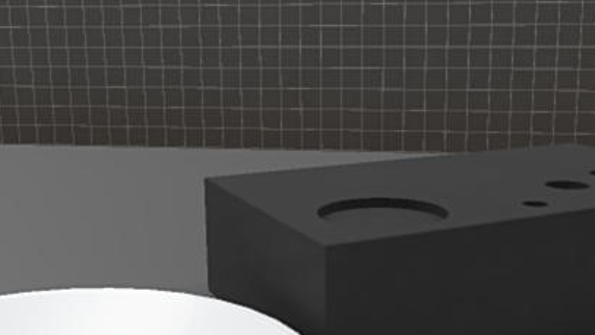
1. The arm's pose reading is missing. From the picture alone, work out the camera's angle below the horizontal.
11°
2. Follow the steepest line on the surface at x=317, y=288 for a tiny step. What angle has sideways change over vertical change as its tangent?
0°
